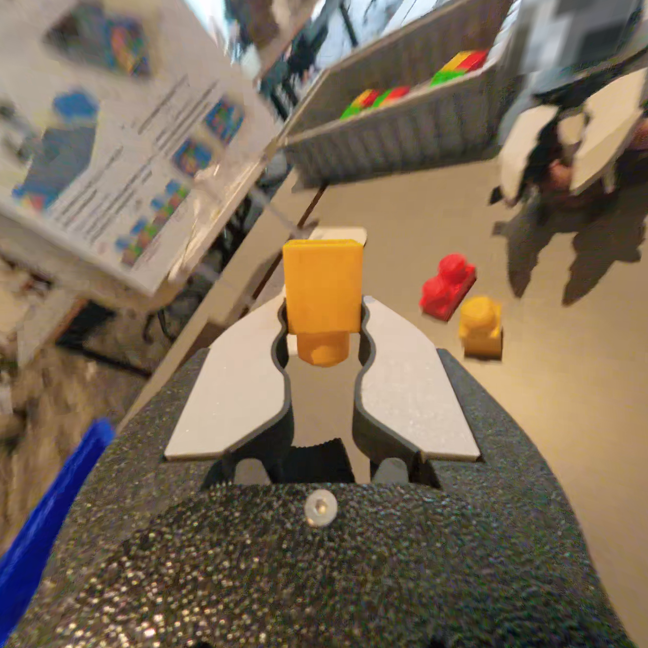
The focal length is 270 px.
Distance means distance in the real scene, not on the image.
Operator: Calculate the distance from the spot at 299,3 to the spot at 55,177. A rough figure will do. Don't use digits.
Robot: two hundred eighty-eight centimetres
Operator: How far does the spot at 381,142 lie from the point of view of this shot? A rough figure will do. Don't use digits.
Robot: forty-five centimetres
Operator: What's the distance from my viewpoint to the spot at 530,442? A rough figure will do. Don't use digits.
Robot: seven centimetres
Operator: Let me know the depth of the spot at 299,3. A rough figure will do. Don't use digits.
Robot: two hundred four centimetres
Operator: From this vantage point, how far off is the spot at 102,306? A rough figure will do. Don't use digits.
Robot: one hundred forty-seven centimetres
